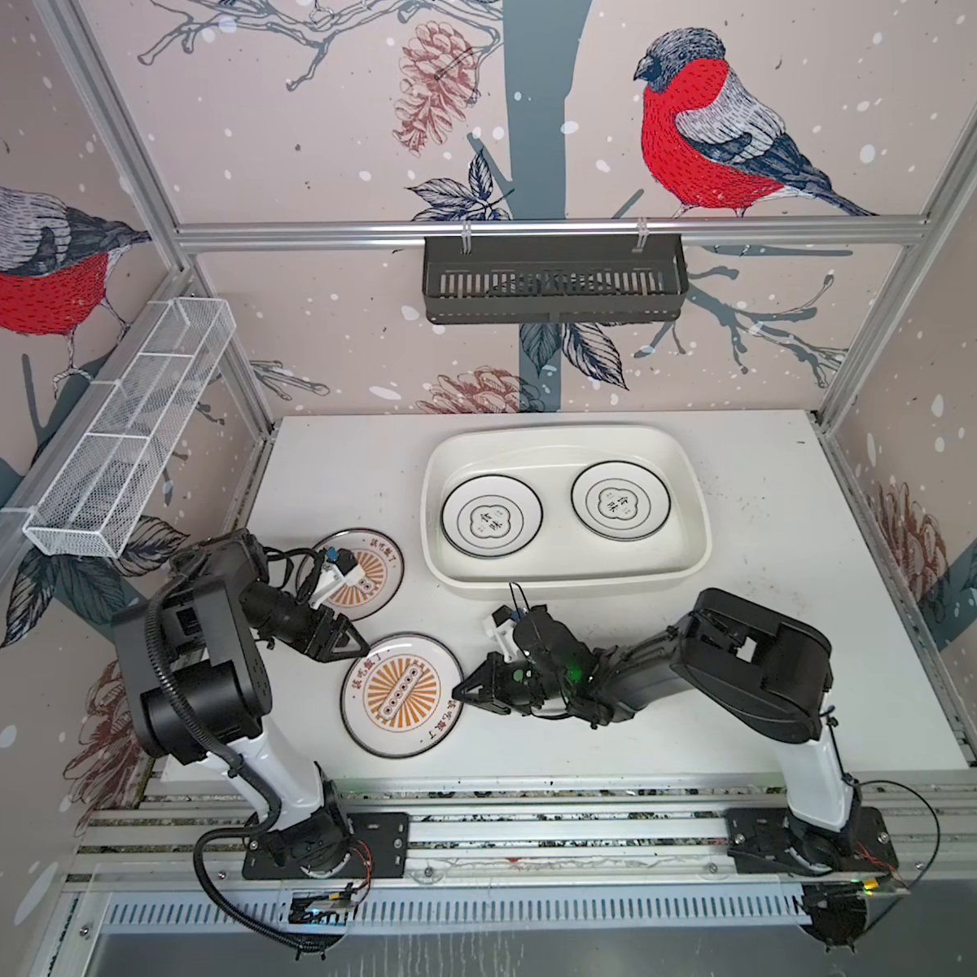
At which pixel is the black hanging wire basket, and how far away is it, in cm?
(515, 278), 108.0 cm
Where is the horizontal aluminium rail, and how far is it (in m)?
(72, 227), 0.770 m
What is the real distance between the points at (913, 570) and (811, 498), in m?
0.198
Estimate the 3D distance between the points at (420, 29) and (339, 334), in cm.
51.3
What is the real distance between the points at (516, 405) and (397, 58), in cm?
64.4
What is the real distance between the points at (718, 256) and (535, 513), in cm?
53.8
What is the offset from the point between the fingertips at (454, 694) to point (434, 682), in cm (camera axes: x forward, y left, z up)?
1.5, 3.2, 1.2
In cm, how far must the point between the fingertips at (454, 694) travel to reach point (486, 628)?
10.5
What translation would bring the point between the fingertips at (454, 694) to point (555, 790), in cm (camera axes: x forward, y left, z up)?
-5.3, -14.4, -11.1
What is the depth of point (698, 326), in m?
1.119
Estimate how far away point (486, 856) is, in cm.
74.4
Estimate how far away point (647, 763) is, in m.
0.817
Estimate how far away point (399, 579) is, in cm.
98.4
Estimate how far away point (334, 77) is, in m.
0.807
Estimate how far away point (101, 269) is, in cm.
82.0
